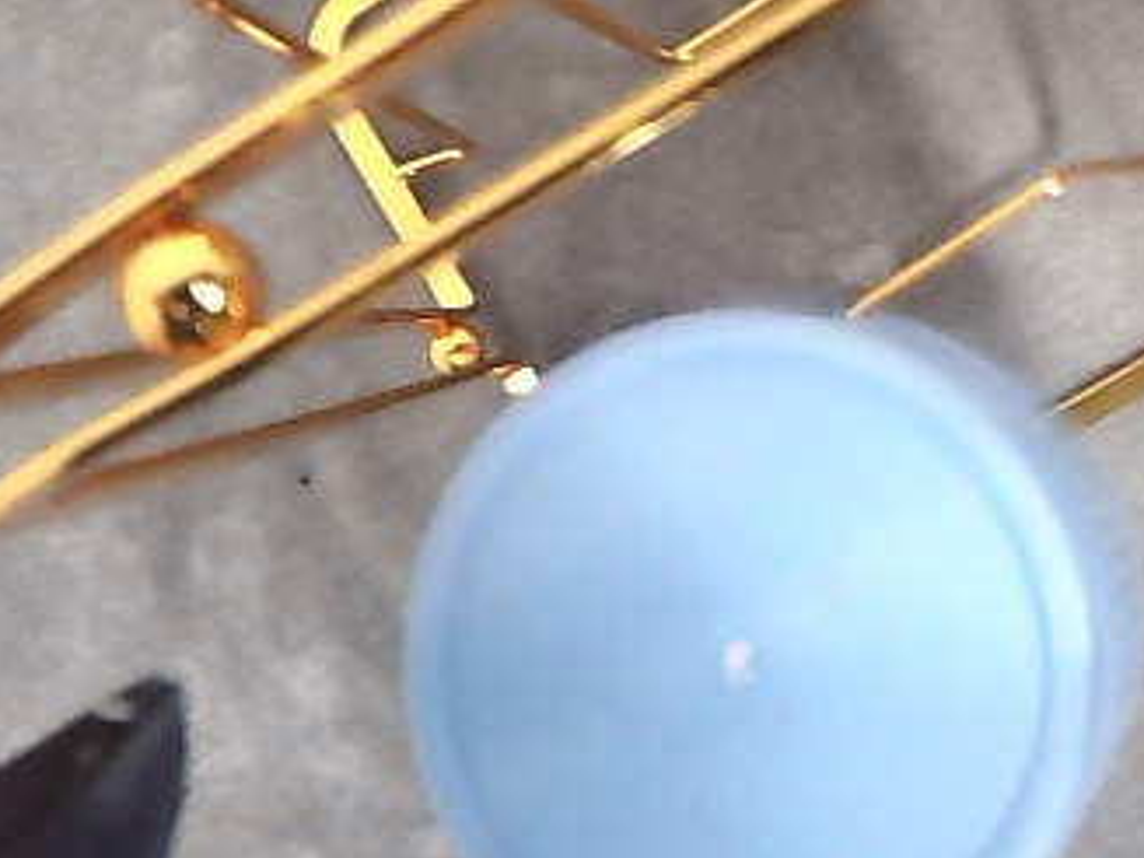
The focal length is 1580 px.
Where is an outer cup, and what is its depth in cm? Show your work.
Position in the image: (774, 649)
Edge pixels: (442, 501), (1074, 818)
Span in pixels = √((1074 − 442)² + (818 − 501)²) = 707 px
Physical span ≈ 5.8 cm
Distance = focal length × physical span / span in pixels = 1580 × 5.8 / 707 = 13.0 cm
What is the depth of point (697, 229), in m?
0.279
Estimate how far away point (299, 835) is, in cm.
29.5
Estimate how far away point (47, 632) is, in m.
0.296
